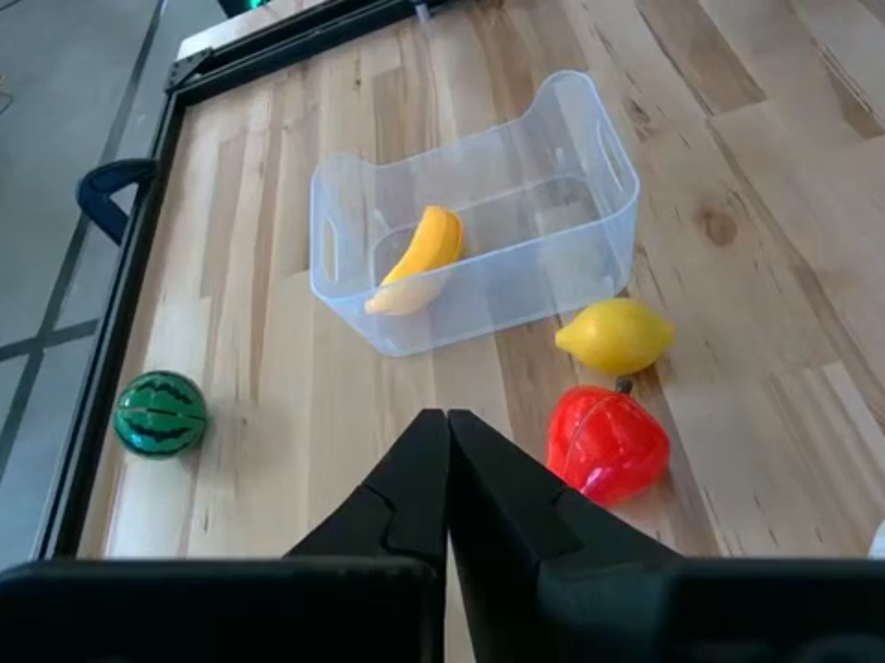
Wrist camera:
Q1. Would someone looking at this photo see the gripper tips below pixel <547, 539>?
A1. no

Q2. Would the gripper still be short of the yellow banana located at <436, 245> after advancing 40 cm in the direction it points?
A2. no

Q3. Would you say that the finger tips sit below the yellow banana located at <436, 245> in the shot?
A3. yes

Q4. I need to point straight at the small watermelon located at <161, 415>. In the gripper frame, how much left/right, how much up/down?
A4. left 17.3 cm; down 13.1 cm

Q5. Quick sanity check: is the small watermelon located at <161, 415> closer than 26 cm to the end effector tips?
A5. no

